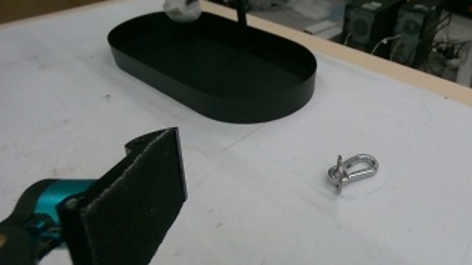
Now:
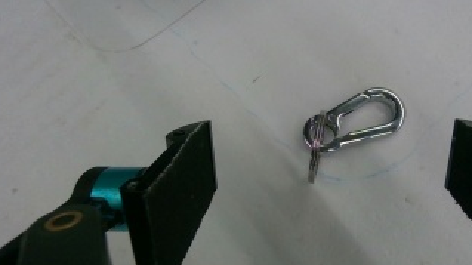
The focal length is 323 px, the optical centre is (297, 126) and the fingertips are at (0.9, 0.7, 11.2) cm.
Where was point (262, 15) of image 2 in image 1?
[291, 132]
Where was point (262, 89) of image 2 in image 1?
[300, 162]
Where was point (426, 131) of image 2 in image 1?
[391, 172]
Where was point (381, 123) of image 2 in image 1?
[367, 168]
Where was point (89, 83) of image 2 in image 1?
[198, 166]
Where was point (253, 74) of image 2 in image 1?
[293, 156]
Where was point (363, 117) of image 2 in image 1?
[357, 167]
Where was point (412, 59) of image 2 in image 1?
[374, 143]
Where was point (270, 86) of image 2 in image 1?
[303, 160]
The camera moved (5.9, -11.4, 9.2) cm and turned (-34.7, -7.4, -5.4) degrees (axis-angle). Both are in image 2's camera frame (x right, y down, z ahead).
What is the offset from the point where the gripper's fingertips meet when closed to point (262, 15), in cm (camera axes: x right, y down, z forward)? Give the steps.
Same point in image 1: (291, 132)
Lens distortion: small
Without the rotation = (291, 132) rotated by (34.7, 7.4, 5.4) degrees = (347, -88)
Disparity in y = -88 - 15 = -103 px
Pixels from centre = -88 - 126 = -214 px
Depth = (focal length · move down - pixels from centre · move ahead) / disparity = (323 · (-11.4) - (-214) · 9.2) / (-103) = (-3682.2 - (-1968.8)) / (-103) = -1713.4 / (-103) = 16.6 cm
Right of the camera = (x - centre x) · depth / focal length = (262 - 297) · 16.6 / 323 = -1.8 cm
Down from the camera = (y - centre y) · depth / focal length = (15 - 126) · 16.6 / 323 = -5.7 cm
From the fingertips = (right, down, depth) - fingertips = (-1.8, -5.7, 16.6) - (0.9, 0.7, 11.2) = (-2.7, -6.4, 5.4) cm
Between the fingers? no
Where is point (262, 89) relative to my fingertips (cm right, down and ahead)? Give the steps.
Same point in image 1: (300, 162)
Lens distortion: small
Without the rotation = (300, 162) rotated by (34.7, 7.4, 5.4) degrees = (353, -46)
Disparity in y = -46 - 89 = -135 px
Pixels from centre = -46 - 126 = -172 px
Depth = (focal length · move down - pixels from centre · move ahead) / disparity = (323 · (-11.4) - (-172) · 9.2) / (-135) = (-3682.2 - (-1582.4)) / (-135) = -2099.8 / (-135) = 15.6 cm
Right of the camera = (x - centre x) · depth / focal length = (262 - 297) · 15.6 / 323 = -1.7 cm
Down from the camera = (y - centre y) · depth / focal length = (89 - 126) · 15.6 / 323 = -1.8 cm
From the fingertips = (right, down, depth) - fingertips = (-1.7, -1.8, 15.6) - (0.9, 0.7, 11.2) = (-2.6, -2.5, 4.4) cm
Between the fingers? no
